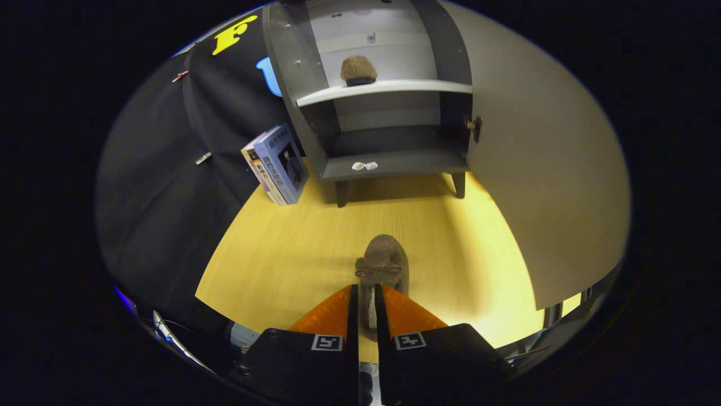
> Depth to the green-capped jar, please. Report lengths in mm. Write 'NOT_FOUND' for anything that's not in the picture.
NOT_FOUND
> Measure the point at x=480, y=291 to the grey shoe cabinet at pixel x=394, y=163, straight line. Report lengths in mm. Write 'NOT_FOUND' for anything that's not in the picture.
362
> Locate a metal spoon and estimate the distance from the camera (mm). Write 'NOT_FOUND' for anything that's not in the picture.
NOT_FOUND
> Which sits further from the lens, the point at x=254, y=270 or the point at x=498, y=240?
point at x=254, y=270
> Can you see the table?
Yes.
